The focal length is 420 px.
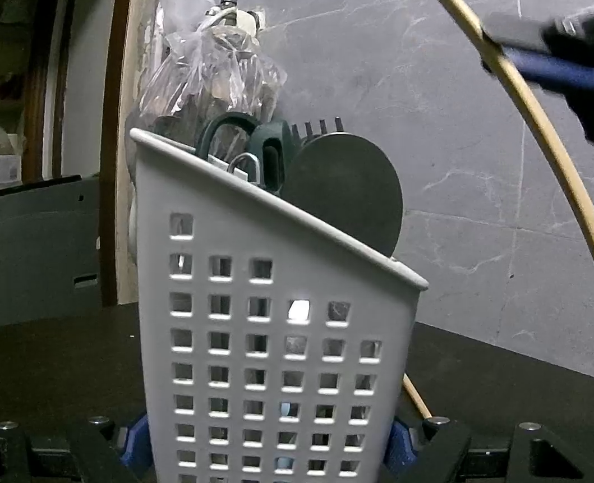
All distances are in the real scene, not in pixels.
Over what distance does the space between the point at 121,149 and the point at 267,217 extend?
2.484ft

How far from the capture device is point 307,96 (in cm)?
63.3

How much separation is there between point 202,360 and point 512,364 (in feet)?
1.362

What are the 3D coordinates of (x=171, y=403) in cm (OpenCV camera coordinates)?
(-3.1, 4.0, 9.5)

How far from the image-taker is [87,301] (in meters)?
1.086

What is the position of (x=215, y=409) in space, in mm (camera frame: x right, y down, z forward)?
(-20, 42, 99)

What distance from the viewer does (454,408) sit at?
30.7 cm

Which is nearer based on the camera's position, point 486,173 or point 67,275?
point 486,173

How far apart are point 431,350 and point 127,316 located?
1.150ft

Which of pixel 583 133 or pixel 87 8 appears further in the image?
pixel 87 8

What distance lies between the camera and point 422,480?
0.068m

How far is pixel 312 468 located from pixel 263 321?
0.047 m

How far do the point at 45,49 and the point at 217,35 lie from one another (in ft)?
4.992

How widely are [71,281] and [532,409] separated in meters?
1.111

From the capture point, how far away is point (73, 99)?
1469 millimetres

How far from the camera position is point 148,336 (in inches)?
3.66

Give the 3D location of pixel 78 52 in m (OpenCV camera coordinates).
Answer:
(-0.863, -0.808, 1.426)

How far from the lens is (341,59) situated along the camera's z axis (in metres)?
0.585

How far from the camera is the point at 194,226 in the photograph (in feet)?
0.296

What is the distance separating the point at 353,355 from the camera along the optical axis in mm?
96

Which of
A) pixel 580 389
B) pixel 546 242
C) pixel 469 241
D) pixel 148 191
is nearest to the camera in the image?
pixel 148 191

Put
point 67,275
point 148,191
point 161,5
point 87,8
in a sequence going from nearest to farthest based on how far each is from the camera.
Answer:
point 148,191 → point 161,5 → point 67,275 → point 87,8

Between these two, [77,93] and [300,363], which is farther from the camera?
[77,93]
